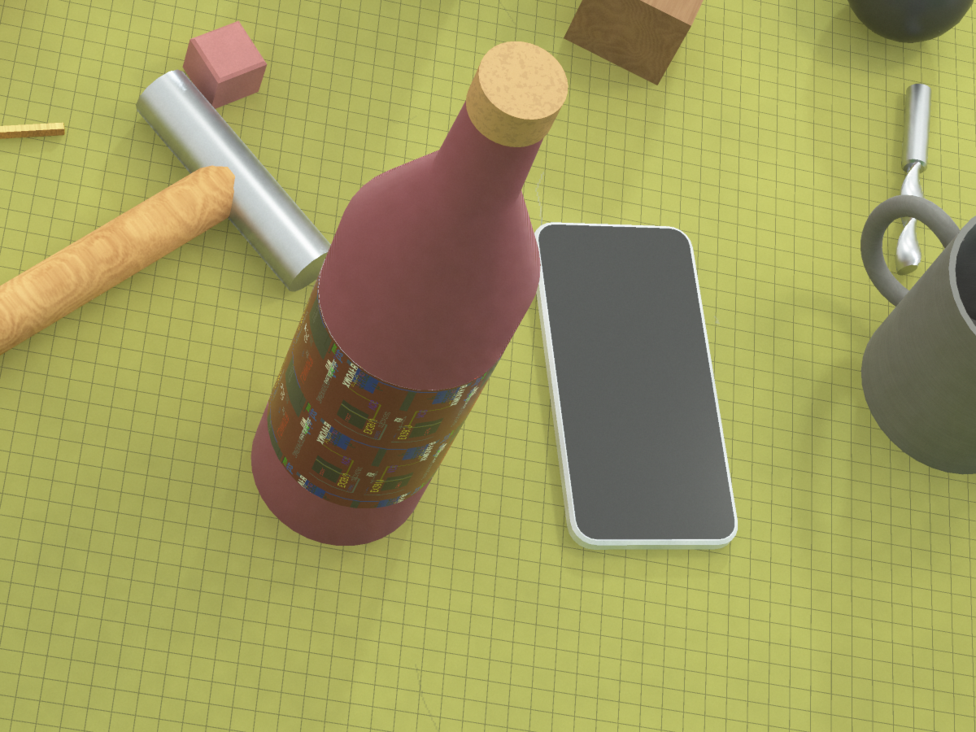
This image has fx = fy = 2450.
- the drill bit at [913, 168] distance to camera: 1.190 m
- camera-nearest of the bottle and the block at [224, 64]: The bottle
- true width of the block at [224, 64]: 0.033 m
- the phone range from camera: 1.097 m
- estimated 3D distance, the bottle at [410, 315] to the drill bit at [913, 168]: 0.405 m
